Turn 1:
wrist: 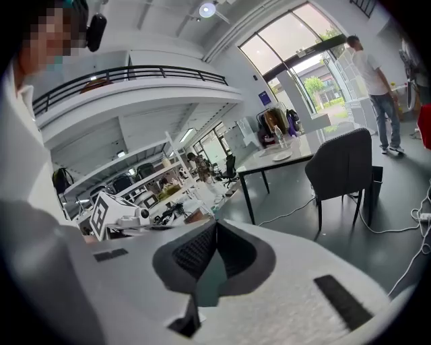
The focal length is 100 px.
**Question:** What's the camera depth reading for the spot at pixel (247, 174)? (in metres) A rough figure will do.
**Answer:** 0.9 metres.

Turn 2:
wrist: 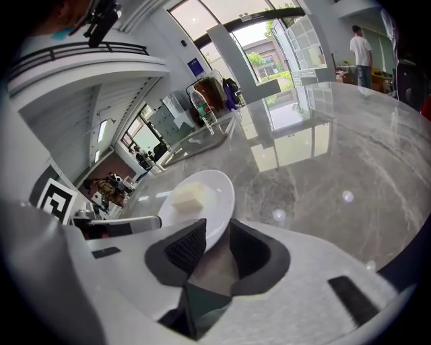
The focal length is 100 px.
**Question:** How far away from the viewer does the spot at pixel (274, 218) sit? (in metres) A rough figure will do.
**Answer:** 0.1 metres.

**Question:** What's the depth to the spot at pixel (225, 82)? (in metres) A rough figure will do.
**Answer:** 2.1 metres.

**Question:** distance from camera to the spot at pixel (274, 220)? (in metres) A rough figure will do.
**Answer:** 0.1 metres.

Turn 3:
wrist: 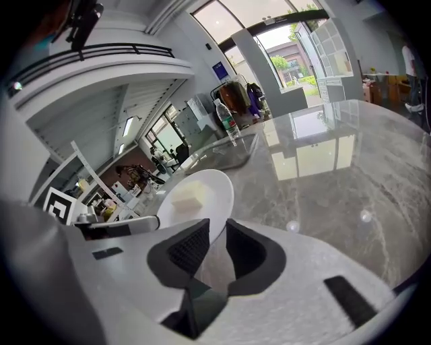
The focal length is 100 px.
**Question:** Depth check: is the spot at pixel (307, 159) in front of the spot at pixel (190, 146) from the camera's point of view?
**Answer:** Yep.

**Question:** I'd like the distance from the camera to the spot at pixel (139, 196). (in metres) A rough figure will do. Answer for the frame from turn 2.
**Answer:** 0.3 metres.

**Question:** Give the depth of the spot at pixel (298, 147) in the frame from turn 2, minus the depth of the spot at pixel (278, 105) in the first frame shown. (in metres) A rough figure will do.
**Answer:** -2.5 metres.

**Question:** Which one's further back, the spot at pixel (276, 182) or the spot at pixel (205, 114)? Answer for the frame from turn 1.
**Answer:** The spot at pixel (205, 114).

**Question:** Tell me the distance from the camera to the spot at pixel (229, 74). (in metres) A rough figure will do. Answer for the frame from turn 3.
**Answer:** 2.2 metres.

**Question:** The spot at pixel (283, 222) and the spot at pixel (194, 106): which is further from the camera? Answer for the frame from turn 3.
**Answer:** The spot at pixel (194, 106).

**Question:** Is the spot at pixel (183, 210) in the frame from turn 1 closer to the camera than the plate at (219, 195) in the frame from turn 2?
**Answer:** Nope.

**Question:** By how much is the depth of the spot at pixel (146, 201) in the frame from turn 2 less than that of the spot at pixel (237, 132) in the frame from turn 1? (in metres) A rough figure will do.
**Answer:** 3.6 metres.

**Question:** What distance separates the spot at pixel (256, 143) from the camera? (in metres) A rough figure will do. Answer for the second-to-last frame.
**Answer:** 0.2 metres.

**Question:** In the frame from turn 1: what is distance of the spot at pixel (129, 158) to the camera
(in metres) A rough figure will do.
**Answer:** 1.3 metres.

